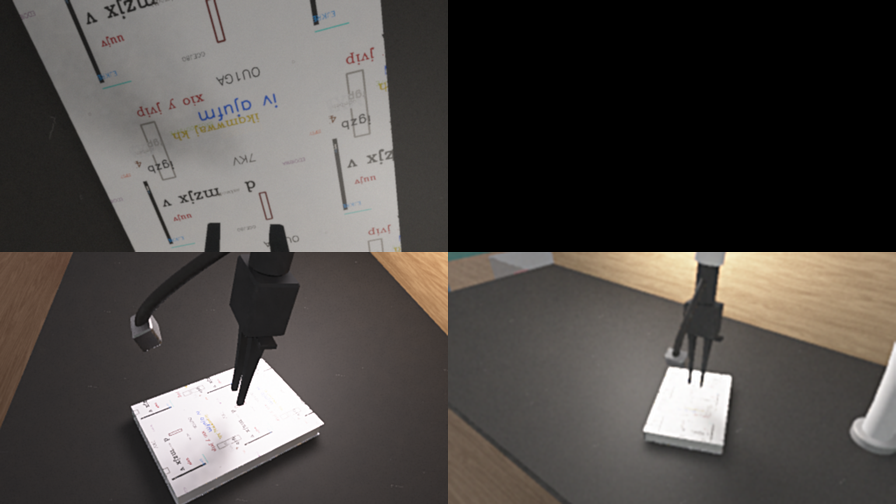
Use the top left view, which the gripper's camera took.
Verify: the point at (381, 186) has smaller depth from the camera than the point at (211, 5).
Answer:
No
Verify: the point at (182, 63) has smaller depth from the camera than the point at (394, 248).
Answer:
Yes
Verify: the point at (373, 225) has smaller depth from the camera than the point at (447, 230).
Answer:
Yes
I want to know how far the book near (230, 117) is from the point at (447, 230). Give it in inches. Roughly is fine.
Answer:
They're about 7 in apart.
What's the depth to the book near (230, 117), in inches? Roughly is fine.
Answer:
The book near (230, 117) sits about 7 in away.
